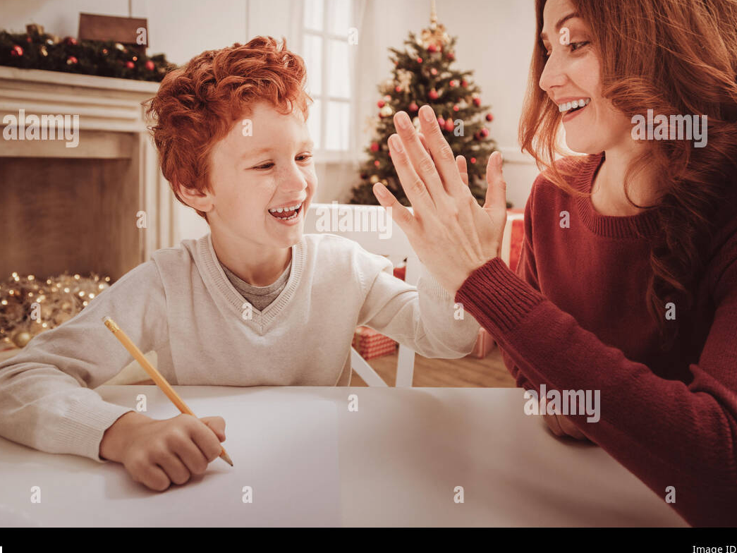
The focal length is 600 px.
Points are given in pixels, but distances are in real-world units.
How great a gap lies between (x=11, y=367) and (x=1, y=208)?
2.84 meters

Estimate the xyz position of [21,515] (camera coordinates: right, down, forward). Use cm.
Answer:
(-28, 19, 49)

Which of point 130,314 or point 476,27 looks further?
point 476,27

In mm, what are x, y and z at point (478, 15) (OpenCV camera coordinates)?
(903, -2144, 4873)

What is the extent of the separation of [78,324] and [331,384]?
462mm

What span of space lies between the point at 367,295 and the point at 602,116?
528mm

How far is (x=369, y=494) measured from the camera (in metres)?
0.64

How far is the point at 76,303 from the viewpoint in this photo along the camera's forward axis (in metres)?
2.93

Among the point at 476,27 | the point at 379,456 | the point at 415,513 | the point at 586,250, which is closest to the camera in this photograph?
the point at 415,513

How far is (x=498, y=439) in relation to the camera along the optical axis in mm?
789

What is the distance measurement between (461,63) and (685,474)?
4847mm

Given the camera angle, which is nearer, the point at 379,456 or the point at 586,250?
the point at 379,456

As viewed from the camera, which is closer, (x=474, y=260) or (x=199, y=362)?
(x=474, y=260)

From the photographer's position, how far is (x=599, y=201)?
1.01 m

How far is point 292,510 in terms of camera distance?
1.97 feet

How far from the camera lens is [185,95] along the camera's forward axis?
102 centimetres

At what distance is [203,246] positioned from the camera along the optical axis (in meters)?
1.10

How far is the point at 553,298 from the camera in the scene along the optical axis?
104 cm

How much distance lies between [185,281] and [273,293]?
0.52 ft

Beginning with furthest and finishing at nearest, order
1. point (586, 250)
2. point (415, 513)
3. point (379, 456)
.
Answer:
point (586, 250), point (379, 456), point (415, 513)

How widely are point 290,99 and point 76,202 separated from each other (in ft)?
9.24

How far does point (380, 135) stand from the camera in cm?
426

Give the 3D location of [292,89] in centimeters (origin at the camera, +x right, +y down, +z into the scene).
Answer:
(-13, -32, 103)
